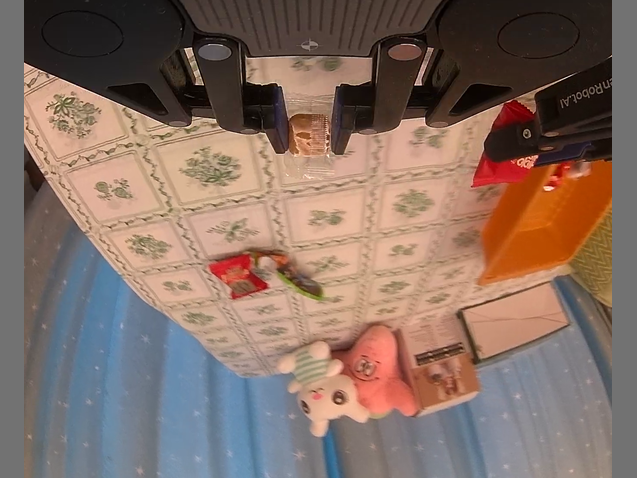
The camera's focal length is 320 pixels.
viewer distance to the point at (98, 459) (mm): 536
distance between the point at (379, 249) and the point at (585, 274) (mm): 1254
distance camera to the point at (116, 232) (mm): 307
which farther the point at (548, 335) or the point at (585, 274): point at (585, 274)
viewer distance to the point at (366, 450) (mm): 659
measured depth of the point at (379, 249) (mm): 412
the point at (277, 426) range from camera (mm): 695
